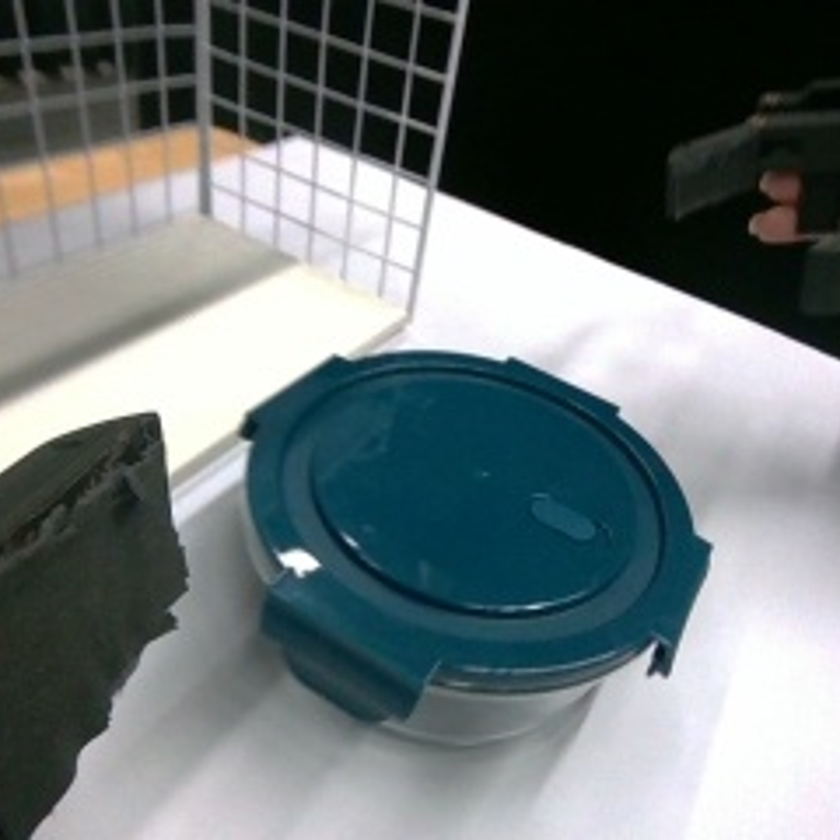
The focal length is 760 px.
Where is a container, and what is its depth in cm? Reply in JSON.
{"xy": [470, 509], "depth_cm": 23.6}
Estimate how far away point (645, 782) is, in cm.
25.1
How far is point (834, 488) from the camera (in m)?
0.40
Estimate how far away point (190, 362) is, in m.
0.35
